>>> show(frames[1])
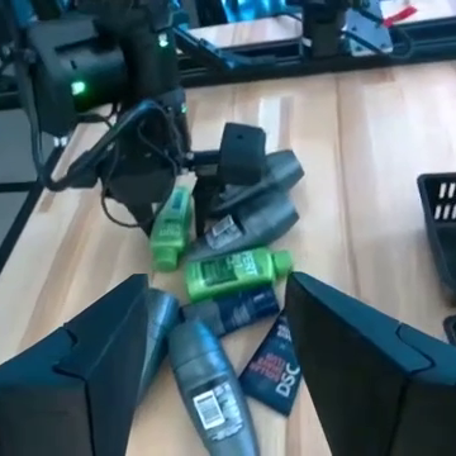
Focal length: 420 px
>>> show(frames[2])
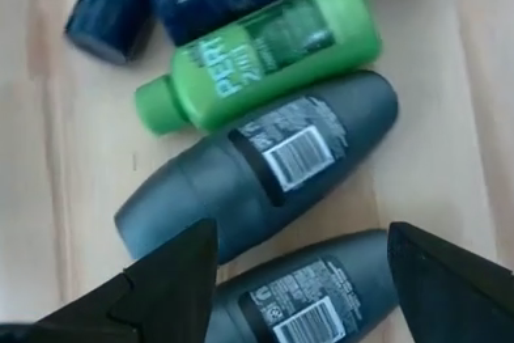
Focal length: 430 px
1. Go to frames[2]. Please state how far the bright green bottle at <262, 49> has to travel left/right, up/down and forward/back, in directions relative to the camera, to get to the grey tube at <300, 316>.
right: 0.5 inches, down: 3.7 inches, back: 0.7 inches
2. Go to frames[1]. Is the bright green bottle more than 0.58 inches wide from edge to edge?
yes
